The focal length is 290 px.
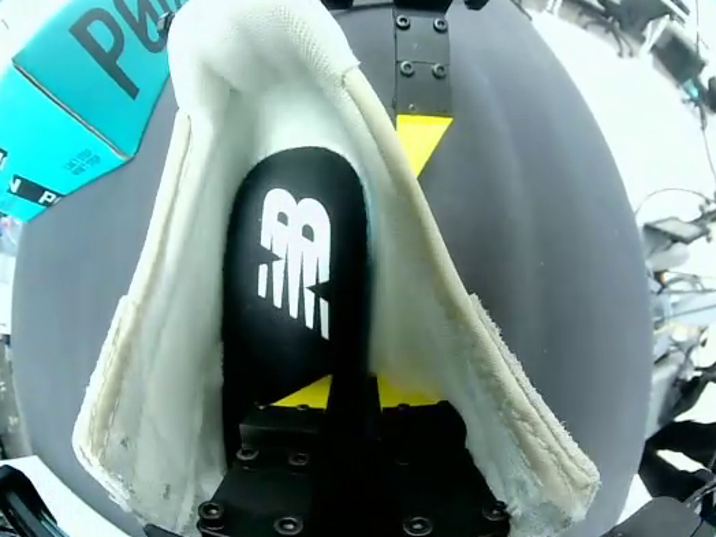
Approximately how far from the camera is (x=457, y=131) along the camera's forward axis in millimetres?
158

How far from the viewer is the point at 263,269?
10.5 cm

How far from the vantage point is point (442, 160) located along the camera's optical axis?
154mm

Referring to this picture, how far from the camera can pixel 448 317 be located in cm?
7.2

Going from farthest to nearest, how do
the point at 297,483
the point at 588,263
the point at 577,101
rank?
the point at 577,101, the point at 588,263, the point at 297,483

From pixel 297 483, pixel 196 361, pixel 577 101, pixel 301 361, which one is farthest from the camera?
pixel 577 101

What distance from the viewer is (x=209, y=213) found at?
0.09m

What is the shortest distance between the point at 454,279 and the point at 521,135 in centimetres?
15.2

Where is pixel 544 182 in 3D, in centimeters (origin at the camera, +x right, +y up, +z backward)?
(11.7, 5.4, -14.8)

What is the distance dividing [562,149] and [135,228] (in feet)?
1.01

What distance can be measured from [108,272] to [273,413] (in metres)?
0.19

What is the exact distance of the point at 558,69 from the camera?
0.17m

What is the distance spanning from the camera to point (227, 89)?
0.07 meters

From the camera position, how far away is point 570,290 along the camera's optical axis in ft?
0.44

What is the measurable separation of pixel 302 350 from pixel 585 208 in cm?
18.9

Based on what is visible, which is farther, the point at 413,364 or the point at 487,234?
the point at 487,234

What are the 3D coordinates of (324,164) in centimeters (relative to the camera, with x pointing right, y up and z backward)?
(-1.2, 3.9, -10.2)

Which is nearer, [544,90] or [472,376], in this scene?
[472,376]

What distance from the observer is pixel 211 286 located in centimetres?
9.6

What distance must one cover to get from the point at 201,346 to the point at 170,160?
0.210 feet

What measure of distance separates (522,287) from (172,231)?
15.7 cm

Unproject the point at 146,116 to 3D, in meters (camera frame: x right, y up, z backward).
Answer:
(-0.190, 0.137, -0.181)

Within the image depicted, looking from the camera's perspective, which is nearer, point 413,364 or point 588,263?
point 413,364
